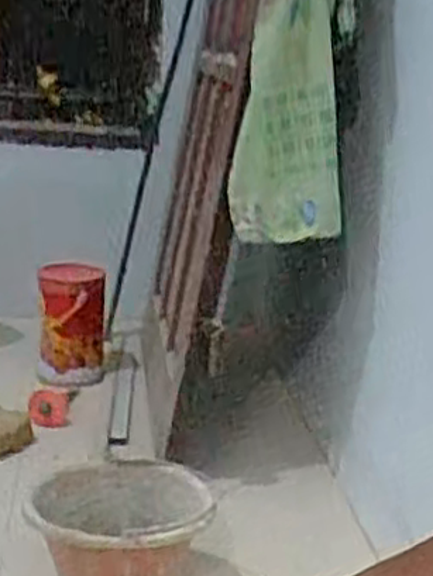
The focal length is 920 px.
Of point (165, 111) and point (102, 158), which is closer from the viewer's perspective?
point (165, 111)

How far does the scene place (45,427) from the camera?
1795mm

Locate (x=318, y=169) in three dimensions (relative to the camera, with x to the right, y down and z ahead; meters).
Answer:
(0.157, -0.180, 1.443)

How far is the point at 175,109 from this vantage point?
2.198 meters

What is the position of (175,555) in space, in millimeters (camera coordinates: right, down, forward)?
(-56, 363, 1224)

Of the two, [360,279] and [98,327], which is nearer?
[360,279]

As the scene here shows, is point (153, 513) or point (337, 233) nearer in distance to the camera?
point (153, 513)

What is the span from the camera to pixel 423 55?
1.384 m

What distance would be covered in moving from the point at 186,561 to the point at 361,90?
0.759 m

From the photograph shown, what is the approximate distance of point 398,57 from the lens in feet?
4.474

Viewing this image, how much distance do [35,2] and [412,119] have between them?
2.496ft

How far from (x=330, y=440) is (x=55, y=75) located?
1091 millimetres

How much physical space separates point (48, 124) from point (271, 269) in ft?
3.375

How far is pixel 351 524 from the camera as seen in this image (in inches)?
67.97

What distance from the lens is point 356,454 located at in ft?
5.611

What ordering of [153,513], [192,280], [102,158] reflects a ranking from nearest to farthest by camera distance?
[153,513] < [192,280] < [102,158]

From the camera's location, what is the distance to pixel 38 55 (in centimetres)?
203.7

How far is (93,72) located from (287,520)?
1.264 metres

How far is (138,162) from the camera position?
2373 millimetres

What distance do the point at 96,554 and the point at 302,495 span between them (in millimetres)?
610

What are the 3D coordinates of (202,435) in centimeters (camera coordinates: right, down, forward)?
(-2.5, 25.9, 160.0)

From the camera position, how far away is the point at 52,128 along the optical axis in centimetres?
240.4

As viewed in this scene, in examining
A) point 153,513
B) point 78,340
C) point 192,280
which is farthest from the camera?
point 78,340
